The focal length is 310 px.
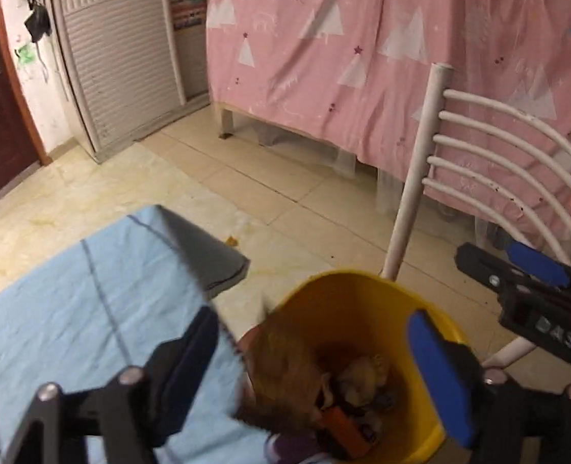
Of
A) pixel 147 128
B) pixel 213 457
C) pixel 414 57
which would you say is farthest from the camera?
pixel 147 128

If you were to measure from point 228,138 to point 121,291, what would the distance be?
5.823 feet

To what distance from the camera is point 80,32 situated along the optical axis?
4.124ft

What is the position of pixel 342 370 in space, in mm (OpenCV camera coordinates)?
(88, 222, 465)

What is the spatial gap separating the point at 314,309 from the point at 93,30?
6.519 feet

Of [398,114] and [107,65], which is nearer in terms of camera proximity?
[398,114]

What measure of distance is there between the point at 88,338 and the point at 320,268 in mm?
1016

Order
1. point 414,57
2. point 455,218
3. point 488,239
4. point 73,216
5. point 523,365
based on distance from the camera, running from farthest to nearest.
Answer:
point 73,216 > point 455,218 > point 488,239 > point 414,57 > point 523,365

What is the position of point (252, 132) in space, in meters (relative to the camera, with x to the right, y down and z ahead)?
(-0.216, -0.624, 1.904)

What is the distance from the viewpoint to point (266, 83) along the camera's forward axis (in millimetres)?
1392

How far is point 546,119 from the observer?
752mm

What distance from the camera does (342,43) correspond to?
1.08 m

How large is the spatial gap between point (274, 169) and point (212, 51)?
75.7cm

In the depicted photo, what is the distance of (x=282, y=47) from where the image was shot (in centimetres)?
123.5

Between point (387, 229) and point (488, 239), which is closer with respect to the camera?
point (488, 239)

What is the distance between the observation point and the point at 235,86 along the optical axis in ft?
5.00

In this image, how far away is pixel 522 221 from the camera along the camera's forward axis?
89.8cm

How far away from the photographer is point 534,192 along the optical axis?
0.82 meters

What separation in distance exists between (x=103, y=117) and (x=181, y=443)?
82.88 inches

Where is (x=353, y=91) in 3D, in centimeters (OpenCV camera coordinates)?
(26.2, -56.4, 114.5)

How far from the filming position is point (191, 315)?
0.22 meters

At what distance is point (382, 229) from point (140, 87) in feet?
5.80

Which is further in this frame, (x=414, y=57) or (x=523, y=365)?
(x=414, y=57)
